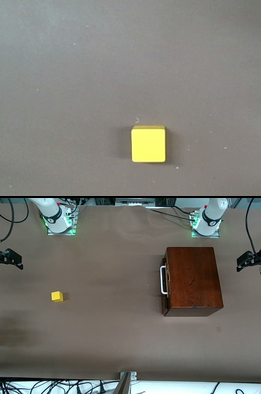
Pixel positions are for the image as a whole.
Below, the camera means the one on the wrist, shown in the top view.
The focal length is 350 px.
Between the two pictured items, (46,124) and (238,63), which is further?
(46,124)

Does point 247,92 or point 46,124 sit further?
point 46,124

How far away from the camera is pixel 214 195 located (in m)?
0.552

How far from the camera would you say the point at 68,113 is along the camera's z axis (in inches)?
22.63

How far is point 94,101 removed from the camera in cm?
56.9

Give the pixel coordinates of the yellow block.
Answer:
[147, 144]

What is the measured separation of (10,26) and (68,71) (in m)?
0.117

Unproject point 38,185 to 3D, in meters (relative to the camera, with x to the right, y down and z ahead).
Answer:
(-0.153, 0.147, 0.585)

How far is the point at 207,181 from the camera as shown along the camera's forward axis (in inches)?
21.77

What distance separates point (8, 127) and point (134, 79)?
8.78 inches

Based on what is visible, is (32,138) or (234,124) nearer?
(234,124)

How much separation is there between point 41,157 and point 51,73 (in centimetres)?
13.9

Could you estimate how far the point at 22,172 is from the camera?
0.587 meters

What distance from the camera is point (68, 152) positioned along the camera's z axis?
1.894 ft

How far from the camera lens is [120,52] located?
562 mm

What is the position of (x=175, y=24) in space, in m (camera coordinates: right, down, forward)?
(0.071, -0.113, 0.550)

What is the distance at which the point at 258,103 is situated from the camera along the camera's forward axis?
1.770 ft

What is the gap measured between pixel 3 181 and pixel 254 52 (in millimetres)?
460
